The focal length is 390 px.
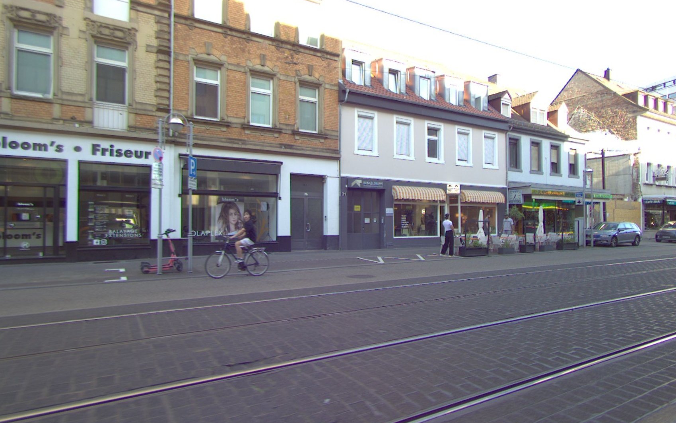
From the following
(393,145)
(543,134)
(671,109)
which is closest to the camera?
(393,145)

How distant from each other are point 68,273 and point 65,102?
595cm

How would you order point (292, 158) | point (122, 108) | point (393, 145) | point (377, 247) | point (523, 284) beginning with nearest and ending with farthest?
1. point (523, 284)
2. point (122, 108)
3. point (292, 158)
4. point (377, 247)
5. point (393, 145)

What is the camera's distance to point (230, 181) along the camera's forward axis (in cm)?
2008

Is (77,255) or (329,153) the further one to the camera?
(329,153)

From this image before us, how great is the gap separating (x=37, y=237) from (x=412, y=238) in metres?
16.8

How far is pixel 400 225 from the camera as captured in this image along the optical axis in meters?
22.1

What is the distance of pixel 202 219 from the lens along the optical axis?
17931 mm

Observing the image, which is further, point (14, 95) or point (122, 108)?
point (122, 108)

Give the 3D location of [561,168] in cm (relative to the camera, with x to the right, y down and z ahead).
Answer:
(1616, -303, 2848)

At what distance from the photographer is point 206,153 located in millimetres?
15428

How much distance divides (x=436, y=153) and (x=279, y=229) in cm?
1044

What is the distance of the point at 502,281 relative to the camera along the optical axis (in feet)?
28.1

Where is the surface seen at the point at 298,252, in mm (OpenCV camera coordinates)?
(-1611, 1619, 15951)

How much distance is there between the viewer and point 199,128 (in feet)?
50.6

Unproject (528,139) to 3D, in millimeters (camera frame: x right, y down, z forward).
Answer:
(12832, -4706, 26559)

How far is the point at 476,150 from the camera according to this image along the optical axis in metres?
23.8

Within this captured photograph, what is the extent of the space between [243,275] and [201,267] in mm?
2358

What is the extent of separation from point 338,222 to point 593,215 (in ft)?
78.1

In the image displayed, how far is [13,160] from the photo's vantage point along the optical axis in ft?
42.7

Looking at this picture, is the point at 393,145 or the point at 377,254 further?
the point at 393,145

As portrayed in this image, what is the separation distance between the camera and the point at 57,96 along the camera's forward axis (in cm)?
1287

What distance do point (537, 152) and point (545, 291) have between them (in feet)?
74.1
